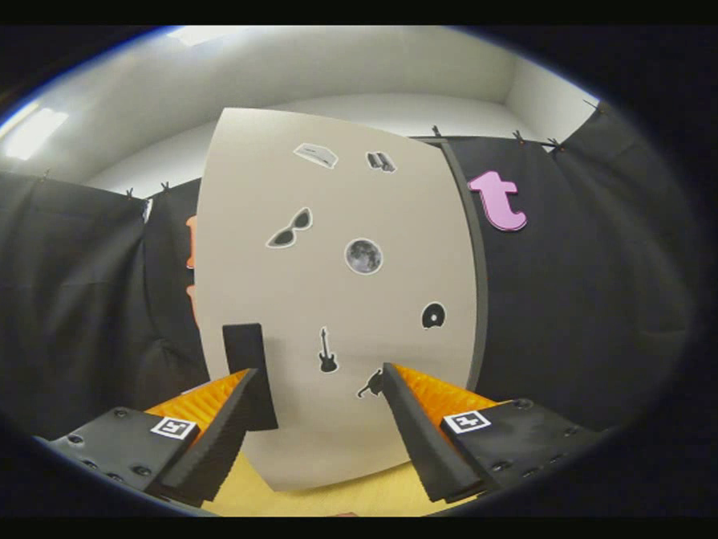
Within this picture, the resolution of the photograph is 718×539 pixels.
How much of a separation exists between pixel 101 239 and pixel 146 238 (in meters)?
0.27

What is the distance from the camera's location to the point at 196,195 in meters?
1.05

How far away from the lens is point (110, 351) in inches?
27.23

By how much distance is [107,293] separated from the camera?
0.76m

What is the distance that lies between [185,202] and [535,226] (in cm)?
148.9

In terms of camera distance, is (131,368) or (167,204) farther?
(167,204)

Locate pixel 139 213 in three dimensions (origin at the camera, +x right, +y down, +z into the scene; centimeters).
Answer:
(-113.4, -36.8, 99.9)

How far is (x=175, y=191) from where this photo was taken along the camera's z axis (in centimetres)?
108.1

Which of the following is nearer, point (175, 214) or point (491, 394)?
point (491, 394)

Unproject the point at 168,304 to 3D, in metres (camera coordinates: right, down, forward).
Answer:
(-0.872, 0.181, 0.977)

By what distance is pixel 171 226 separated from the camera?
1035 mm

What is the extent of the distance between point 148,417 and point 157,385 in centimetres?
130.2

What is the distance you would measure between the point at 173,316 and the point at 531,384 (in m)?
1.50

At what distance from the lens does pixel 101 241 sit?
755mm

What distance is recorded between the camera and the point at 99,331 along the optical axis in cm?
66.7

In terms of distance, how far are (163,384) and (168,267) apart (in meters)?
0.67

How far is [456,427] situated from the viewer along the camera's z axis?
2.89 inches

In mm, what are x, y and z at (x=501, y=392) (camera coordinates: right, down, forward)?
(495, 448, 690)

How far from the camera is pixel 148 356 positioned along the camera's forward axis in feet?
2.88

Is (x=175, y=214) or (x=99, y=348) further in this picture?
(x=175, y=214)

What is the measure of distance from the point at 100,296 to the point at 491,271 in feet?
4.96
